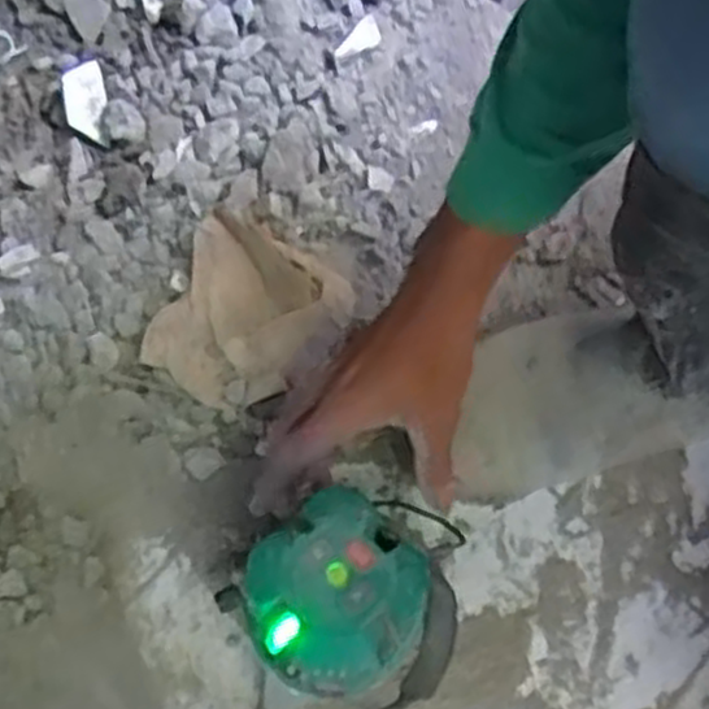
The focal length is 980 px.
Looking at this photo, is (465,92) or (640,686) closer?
(640,686)

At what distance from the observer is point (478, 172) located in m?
0.539

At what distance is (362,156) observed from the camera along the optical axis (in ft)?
2.517

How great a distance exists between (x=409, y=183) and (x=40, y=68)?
31.8 cm

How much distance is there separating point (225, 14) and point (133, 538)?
416 mm

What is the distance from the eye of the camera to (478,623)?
0.637m

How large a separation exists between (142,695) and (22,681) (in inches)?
2.92

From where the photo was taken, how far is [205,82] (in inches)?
30.22

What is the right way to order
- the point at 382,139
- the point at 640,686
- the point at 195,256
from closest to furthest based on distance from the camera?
the point at 640,686, the point at 195,256, the point at 382,139

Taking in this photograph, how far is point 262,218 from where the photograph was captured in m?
0.736

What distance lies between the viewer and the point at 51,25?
82.1cm

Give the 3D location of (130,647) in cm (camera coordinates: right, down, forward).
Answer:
(-14.4, 18.8, 62.0)

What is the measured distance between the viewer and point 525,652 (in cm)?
62.9

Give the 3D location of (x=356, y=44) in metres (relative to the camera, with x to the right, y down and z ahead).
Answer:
(0.001, -0.251, 0.799)

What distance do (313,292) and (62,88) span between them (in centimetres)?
26.2

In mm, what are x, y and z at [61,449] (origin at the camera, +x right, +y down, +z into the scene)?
(-198, 65, 656)

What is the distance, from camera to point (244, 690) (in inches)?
24.10

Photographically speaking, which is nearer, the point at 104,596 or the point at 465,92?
the point at 104,596

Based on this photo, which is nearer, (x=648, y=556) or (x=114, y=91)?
(x=648, y=556)

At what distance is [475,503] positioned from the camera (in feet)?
2.193

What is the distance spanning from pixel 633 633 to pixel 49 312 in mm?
456

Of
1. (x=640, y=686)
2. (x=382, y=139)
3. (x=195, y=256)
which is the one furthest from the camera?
(x=382, y=139)

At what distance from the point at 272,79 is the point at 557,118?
1.058 ft
